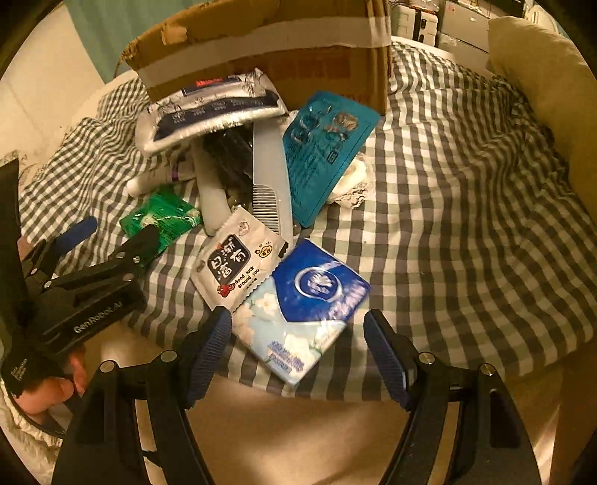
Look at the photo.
What's the camera's distance to the spot at (x=184, y=149)?
0.193 m.
Give the pixel coordinates of the teal packet. Not visible? Then just say NOT_FOUND.
(x=325, y=149)
Estimate how far from the lens the comb is. Not visible? Then just say NOT_FOUND.
Approximately 0.150 m.
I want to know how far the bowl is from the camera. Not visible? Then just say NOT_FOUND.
NOT_FOUND
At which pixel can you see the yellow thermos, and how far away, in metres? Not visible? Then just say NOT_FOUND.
NOT_FOUND
